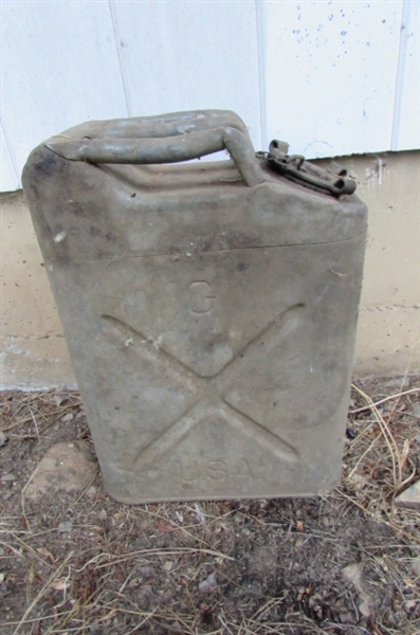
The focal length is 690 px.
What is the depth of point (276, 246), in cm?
71.9
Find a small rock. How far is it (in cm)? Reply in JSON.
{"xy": [62, 470], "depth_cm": 95.9}
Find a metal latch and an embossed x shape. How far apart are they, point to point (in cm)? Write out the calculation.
Metal latch: pixel (308, 170), depth ≈ 76.9 cm
Embossed x shape: pixel (208, 396), depth ≈ 81.4 cm
Gap across the image ≈ 27.9 cm
Depth gap = 81.4 - 76.9 = 4.5 cm
Straight-line distance = √(gap across the image² + depth gap²) = √(27.9² + 4.5²) = 28.3 cm
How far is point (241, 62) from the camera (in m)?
0.878
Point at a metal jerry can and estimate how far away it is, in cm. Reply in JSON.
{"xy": [201, 304], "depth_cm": 75.1}
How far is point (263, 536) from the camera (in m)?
0.859
